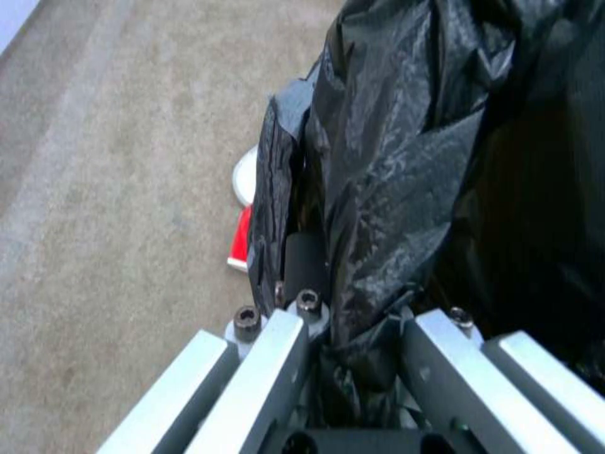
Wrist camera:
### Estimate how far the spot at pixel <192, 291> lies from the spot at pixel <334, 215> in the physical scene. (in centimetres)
42.5 centimeters

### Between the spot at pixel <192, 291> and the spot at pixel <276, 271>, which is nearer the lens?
The spot at pixel <276, 271>

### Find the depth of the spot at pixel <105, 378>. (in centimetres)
39.7 centimeters

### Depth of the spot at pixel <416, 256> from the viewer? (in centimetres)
8.7 centimeters

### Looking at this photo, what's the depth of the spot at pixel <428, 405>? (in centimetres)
8.3 centimeters

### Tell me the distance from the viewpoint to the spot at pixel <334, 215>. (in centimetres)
9.3 centimeters

